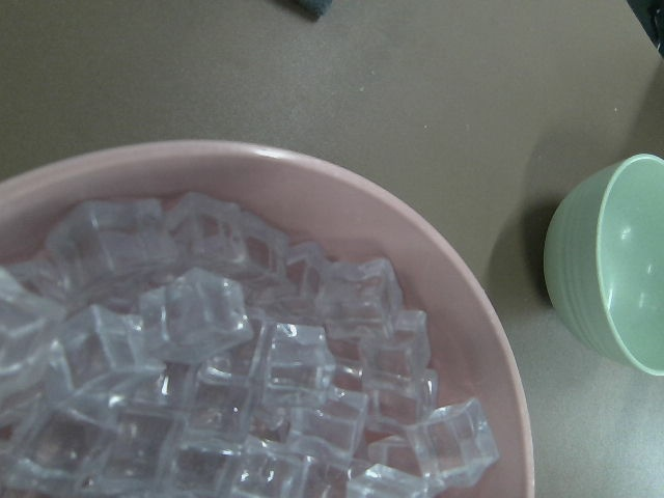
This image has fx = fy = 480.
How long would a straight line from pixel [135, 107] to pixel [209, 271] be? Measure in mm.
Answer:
93
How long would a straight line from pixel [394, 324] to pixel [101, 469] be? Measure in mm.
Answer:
105
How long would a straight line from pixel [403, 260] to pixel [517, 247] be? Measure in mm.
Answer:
176
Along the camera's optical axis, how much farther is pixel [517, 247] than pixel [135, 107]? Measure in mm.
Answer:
114
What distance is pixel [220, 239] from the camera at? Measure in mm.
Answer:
149
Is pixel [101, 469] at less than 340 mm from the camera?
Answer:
yep
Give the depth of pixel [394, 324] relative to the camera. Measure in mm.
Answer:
177
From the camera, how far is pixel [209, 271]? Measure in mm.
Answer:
150
